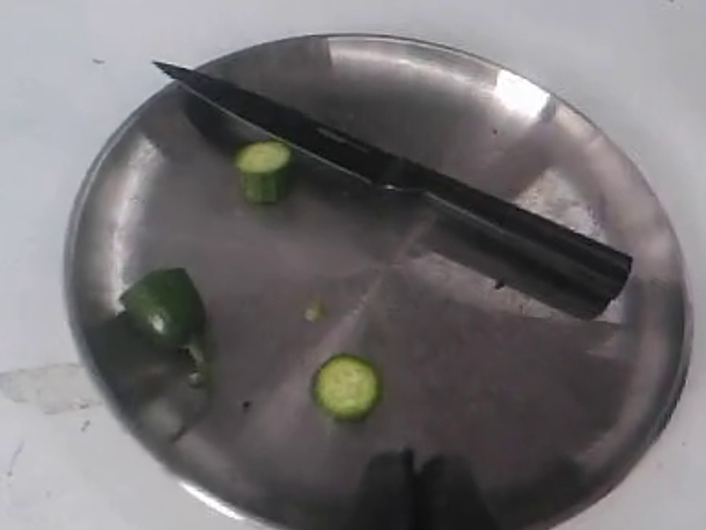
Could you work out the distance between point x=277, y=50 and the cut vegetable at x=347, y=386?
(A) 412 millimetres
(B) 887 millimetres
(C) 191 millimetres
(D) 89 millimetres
C
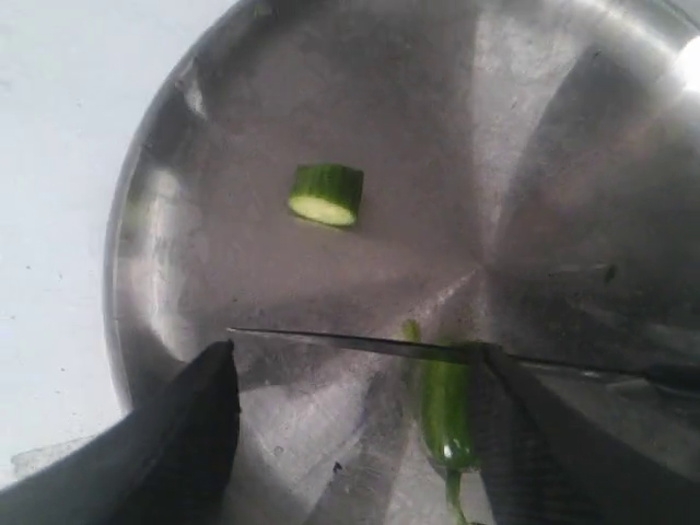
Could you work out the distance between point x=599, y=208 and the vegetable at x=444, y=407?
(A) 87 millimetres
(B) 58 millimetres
A
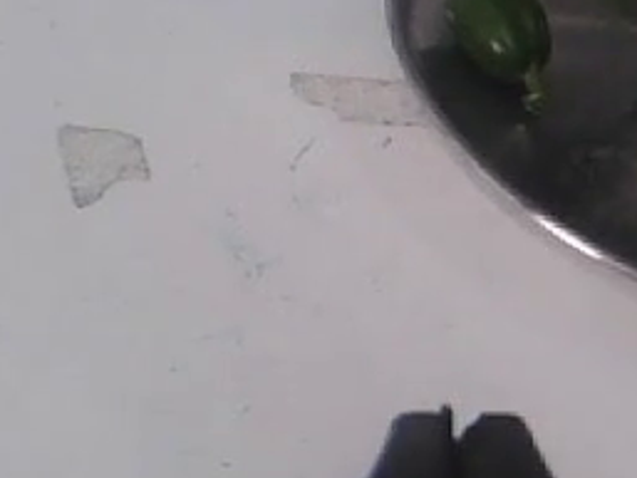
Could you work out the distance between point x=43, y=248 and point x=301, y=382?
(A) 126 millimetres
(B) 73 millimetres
B
